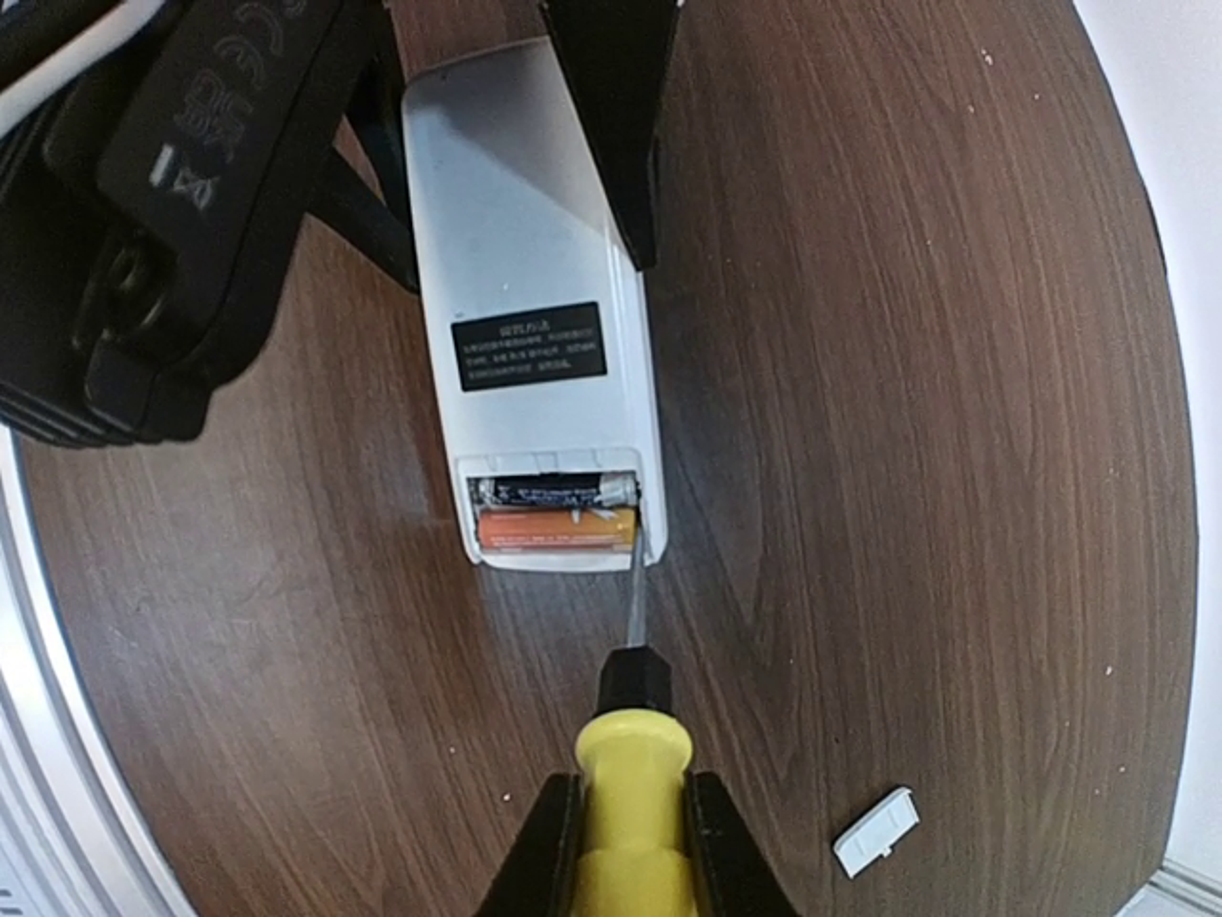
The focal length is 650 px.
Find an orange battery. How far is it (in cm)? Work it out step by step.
Position in the image: (516, 530)
Opposite edges: (478, 530), (634, 530)
Span in pixels = 634 - 478 = 156 px
Real span ~ 4.1 cm
Distance = focal length * real span / span in pixels = 650 * 4.1 / 156 = 17.1 cm
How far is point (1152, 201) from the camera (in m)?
0.367
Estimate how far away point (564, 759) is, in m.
0.236
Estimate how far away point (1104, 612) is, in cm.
33.9
